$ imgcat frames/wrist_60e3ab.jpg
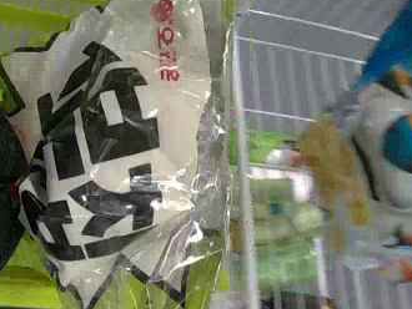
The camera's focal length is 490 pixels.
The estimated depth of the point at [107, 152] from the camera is 17.0 centimeters.
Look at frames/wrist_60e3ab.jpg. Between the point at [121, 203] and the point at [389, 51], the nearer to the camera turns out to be the point at [121, 203].
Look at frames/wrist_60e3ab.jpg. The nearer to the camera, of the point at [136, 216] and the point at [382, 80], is the point at [136, 216].
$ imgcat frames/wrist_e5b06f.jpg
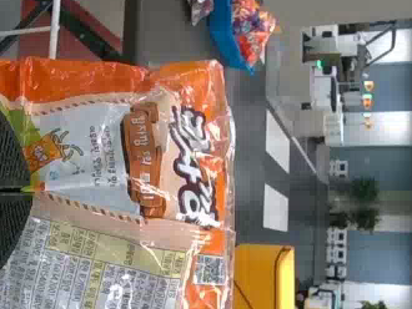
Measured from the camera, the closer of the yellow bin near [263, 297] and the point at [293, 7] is the point at [293, 7].
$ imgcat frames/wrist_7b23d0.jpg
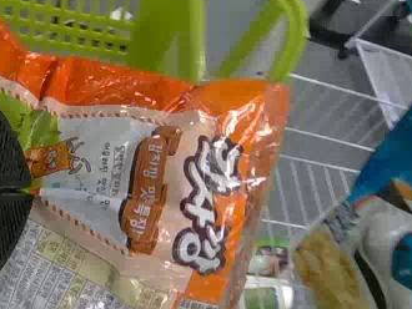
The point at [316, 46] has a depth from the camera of 216.4 centimeters.
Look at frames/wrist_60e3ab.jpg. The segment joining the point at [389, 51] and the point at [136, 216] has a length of 37.9 centimeters.
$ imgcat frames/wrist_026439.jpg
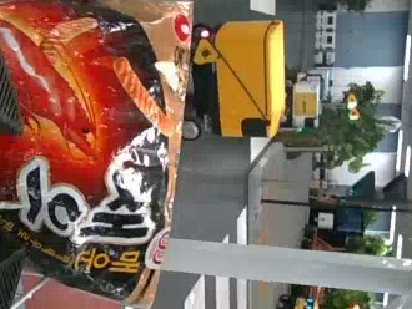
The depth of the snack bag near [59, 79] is 21.9 centimeters.
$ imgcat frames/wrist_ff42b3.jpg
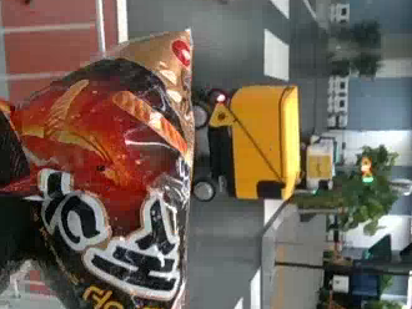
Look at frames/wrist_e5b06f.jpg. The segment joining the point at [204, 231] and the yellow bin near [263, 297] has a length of 301.6 centimeters.
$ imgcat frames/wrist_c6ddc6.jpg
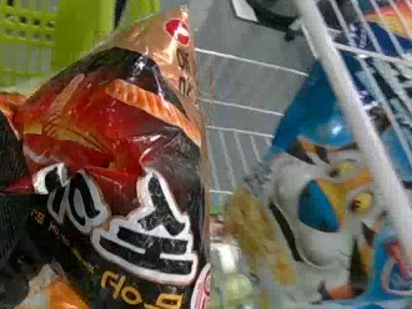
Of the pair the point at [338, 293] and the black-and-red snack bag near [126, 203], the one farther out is the point at [338, 293].
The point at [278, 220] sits 48.9 centimeters from the camera.
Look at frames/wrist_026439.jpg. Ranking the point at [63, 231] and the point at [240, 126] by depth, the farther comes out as the point at [240, 126].
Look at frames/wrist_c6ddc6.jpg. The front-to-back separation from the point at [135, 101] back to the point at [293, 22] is 209.1 centimeters.
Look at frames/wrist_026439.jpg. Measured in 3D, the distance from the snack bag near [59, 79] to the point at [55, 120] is 1.9 centimeters.
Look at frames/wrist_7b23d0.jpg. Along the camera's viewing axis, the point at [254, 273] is 74.1 centimeters out.
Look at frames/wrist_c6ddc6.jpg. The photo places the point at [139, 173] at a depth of 17.9 centimeters.
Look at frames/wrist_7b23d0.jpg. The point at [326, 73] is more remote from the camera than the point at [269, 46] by 160.9 centimeters.
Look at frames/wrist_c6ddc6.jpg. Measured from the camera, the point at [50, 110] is 20.3 centimeters away.
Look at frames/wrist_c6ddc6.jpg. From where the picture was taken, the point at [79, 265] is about 18.3 centimeters away.
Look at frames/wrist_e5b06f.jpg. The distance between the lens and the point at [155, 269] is 18.7 centimeters.
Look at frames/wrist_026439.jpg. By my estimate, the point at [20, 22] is 22.8 centimeters from the camera.
